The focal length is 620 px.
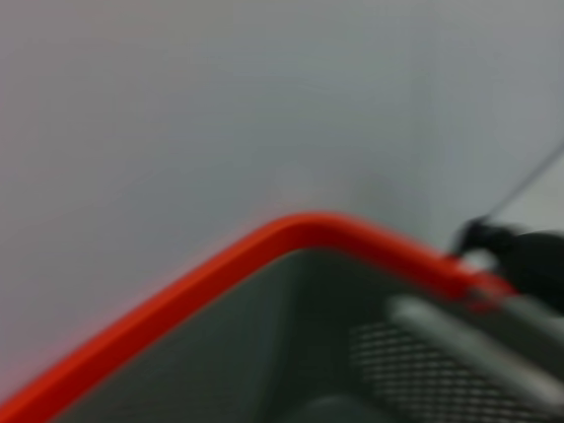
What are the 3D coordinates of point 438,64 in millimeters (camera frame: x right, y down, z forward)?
(114, -107, 454)

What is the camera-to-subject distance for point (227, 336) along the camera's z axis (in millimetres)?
392

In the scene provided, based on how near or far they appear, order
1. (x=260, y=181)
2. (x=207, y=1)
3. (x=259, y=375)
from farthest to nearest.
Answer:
1. (x=259, y=375)
2. (x=260, y=181)
3. (x=207, y=1)

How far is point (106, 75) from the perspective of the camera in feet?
0.902

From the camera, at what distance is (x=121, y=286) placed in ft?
1.089

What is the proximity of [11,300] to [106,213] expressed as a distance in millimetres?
58

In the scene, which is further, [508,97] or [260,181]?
[508,97]

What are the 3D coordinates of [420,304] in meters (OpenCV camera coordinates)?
(0.083, 0.056, 0.369)

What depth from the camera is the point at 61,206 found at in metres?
0.288

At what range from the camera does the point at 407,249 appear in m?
0.356

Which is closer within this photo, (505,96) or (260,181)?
(260,181)

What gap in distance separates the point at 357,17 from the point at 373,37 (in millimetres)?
23

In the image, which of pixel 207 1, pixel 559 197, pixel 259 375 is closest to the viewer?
pixel 207 1

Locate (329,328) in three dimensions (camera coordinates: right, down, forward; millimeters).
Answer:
(33, 83, 437)

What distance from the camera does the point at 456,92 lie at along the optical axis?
0.488m

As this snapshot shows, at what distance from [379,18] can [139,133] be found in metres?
0.174

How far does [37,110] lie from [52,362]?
0.445 feet

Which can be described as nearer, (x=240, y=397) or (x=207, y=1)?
(x=207, y=1)

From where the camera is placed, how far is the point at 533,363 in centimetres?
33.1

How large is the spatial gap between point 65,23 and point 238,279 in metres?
0.180

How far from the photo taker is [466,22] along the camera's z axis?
458 millimetres

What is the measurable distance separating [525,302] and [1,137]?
0.264 m

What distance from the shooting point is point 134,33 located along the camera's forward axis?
0.904 ft
